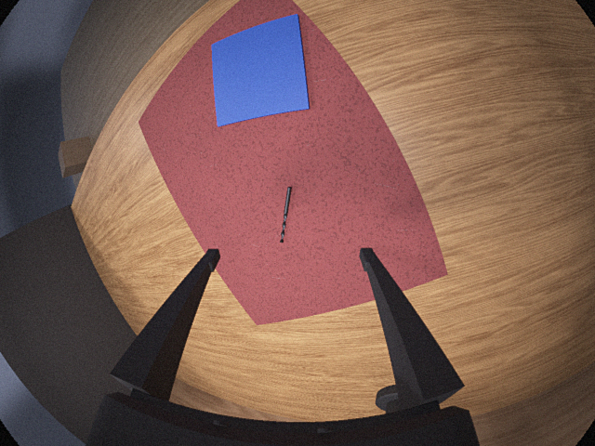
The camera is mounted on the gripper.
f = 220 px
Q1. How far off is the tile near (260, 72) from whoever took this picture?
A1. 17.6 centimeters

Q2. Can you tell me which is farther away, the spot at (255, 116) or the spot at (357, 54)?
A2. the spot at (255, 116)

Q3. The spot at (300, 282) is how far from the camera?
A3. 25.2 centimeters

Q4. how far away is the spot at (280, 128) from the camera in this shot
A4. 19.6 centimeters

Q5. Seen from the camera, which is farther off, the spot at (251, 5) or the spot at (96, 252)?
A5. the spot at (96, 252)

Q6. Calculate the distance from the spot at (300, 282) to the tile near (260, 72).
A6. 23.0 centimeters

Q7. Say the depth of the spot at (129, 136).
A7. 27.6 centimeters

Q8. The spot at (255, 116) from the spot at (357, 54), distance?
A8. 11.2 centimeters

